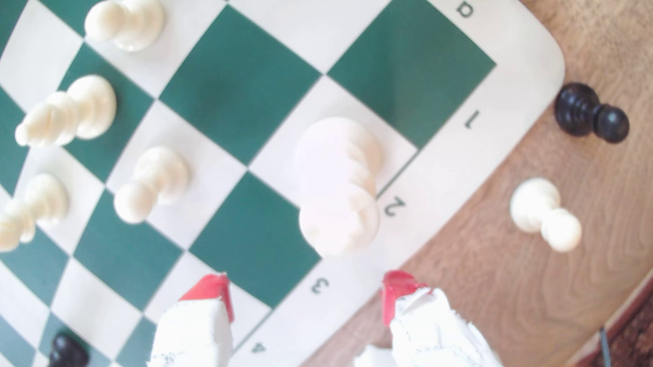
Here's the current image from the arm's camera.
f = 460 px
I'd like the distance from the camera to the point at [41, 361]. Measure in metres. 0.170 metres
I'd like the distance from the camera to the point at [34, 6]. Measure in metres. 0.119 metres
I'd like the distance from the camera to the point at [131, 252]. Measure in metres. 0.149 metres
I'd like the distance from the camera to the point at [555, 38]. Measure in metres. 0.125 metres
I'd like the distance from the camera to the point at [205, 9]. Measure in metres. 0.123 metres
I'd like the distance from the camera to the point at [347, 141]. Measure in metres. 0.128 metres
